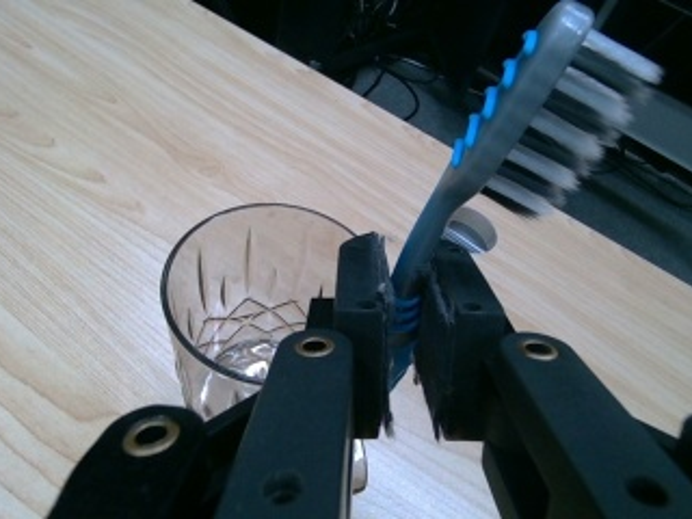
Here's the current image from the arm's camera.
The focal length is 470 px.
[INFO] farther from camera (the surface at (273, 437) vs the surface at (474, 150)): The surface at (474, 150)
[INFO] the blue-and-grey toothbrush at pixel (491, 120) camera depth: 7.3cm
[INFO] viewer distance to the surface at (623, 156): 175.0cm
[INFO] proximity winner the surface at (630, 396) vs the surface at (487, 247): The surface at (630, 396)
